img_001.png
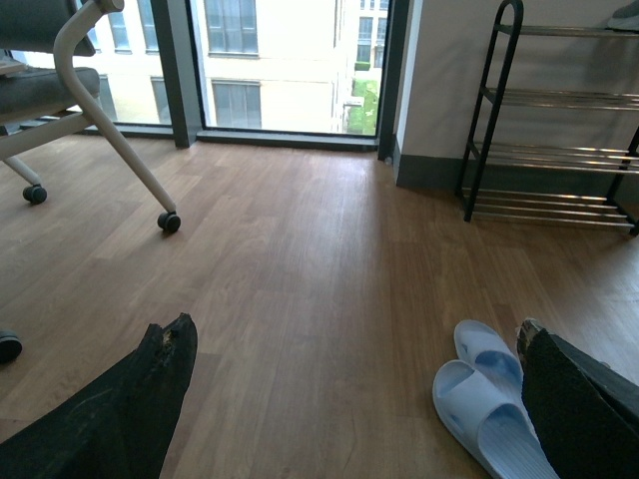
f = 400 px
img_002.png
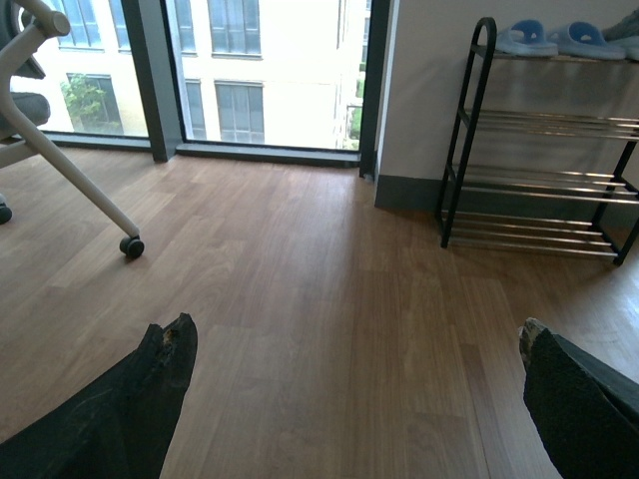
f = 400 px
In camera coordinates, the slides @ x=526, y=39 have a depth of 90 centimeters.
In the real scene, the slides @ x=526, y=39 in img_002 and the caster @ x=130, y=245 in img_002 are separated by 107 centimeters, point to point.
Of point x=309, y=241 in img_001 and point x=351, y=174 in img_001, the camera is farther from point x=351, y=174 in img_001.
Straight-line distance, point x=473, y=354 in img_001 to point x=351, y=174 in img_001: 86 centimeters.
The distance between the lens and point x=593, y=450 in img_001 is 7 centimeters.
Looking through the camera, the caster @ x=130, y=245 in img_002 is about 101 centimeters away.
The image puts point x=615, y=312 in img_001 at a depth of 82 centimeters.
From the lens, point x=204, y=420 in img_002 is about 67 centimeters away.
